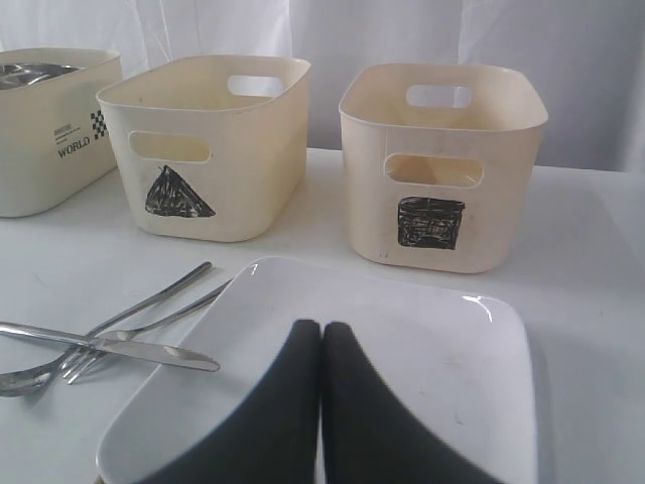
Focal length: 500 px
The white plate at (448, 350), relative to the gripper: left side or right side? right
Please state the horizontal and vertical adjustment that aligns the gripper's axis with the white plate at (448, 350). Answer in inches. right 3.8 in, down 5.6 in
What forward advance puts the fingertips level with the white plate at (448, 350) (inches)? roughly 8.1 in
